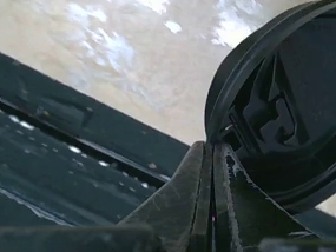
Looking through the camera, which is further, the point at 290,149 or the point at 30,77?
the point at 30,77

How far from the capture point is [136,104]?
322 millimetres

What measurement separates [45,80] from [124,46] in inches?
2.71

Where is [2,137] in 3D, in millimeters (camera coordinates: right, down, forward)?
(-122, 8, 360)

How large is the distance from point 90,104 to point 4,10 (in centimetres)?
8.7

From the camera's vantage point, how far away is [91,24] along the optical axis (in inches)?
12.20

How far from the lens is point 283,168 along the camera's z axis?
176mm

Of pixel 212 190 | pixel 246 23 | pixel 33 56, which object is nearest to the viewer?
pixel 212 190

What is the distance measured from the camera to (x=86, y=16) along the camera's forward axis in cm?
30.9

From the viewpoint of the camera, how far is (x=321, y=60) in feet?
0.546

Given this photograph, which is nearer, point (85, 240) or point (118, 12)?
point (85, 240)

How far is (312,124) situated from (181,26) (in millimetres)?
139

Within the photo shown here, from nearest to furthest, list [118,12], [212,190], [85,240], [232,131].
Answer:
1. [85,240]
2. [212,190]
3. [232,131]
4. [118,12]

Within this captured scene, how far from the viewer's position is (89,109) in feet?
1.106

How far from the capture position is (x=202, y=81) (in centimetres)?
30.1

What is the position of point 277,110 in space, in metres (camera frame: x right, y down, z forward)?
(0.040, -0.006, 0.167)

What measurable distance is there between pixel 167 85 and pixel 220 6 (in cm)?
6.4

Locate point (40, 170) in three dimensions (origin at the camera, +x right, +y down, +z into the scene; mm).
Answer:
(-94, 32, 360)

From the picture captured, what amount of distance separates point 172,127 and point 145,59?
0.164 feet

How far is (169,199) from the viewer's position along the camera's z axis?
0.317 feet

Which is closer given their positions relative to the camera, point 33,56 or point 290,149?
point 290,149

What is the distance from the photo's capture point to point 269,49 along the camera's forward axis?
14.1 cm

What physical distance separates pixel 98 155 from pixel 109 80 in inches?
2.29
